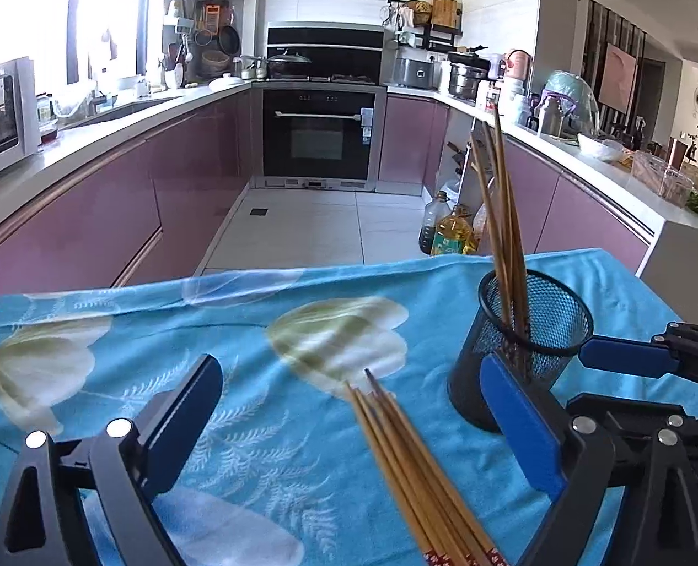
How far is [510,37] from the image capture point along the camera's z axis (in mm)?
1433

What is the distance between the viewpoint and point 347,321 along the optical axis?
316 mm

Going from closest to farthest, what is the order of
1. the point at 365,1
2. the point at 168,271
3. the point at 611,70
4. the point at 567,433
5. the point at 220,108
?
the point at 567,433, the point at 168,271, the point at 220,108, the point at 365,1, the point at 611,70

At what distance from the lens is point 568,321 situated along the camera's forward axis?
21.9cm

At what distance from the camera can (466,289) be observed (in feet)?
1.196

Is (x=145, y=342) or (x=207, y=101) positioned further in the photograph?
(x=207, y=101)

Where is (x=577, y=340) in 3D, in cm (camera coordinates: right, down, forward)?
(15.9, 4.3, 19.6)

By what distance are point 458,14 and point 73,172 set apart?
287.8 centimetres

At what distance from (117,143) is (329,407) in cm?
86.6

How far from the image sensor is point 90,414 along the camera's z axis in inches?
7.75

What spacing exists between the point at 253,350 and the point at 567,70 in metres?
2.008

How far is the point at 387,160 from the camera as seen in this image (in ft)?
7.578

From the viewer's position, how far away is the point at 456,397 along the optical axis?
249 mm

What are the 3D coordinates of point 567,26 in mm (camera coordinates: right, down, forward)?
(1169, -1338, 1121)

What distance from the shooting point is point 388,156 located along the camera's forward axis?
229.1 cm

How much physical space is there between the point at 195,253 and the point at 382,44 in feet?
6.877

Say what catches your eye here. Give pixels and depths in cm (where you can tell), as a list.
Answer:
- black mesh cup [524,341]
- blue flowered cloth [248,346]: 28.2 cm

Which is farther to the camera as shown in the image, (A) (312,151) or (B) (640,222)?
(A) (312,151)
